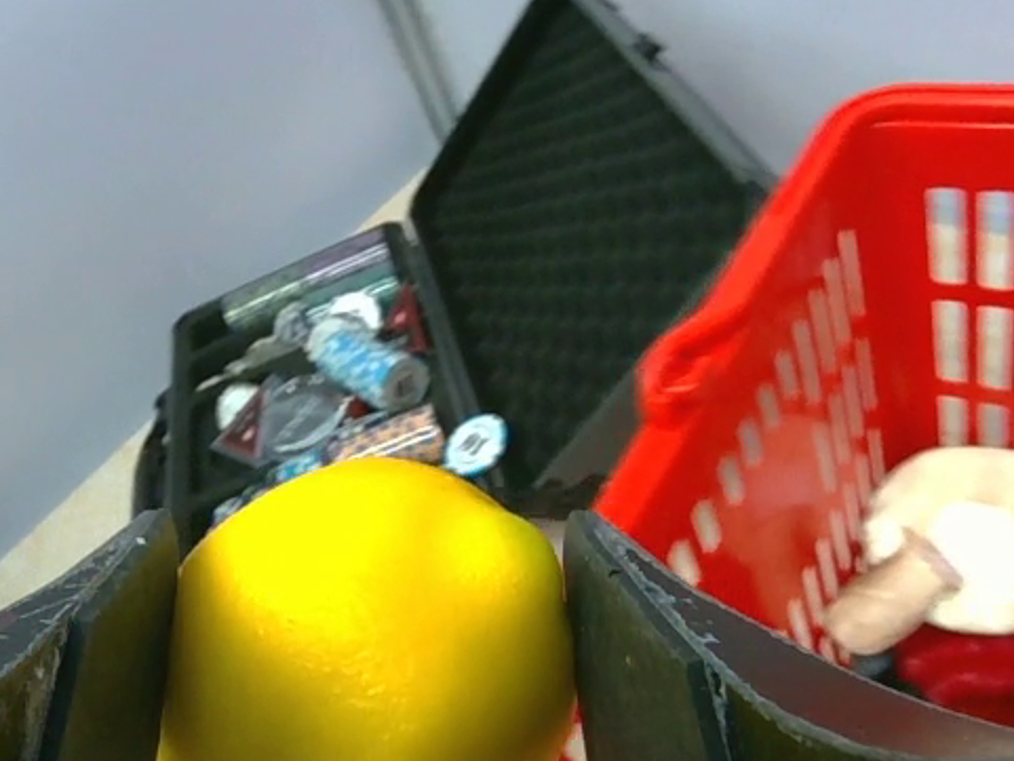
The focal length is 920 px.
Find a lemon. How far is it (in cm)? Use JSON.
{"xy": [367, 671], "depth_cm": 11.6}
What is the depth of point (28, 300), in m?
0.736
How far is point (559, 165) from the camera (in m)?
0.579
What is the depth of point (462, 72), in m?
0.883
